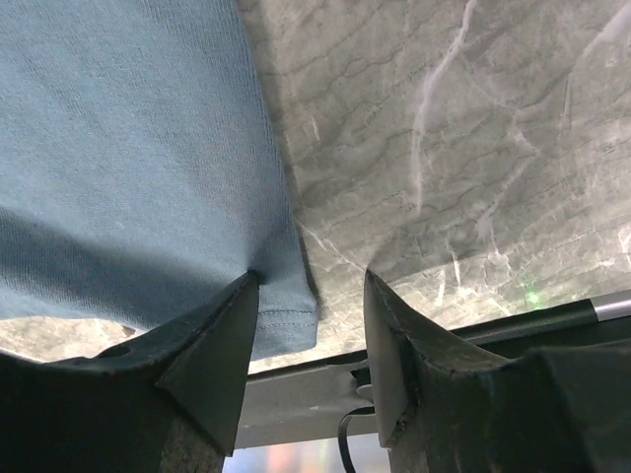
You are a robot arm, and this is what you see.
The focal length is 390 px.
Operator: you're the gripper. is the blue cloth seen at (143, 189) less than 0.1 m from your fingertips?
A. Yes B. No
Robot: A
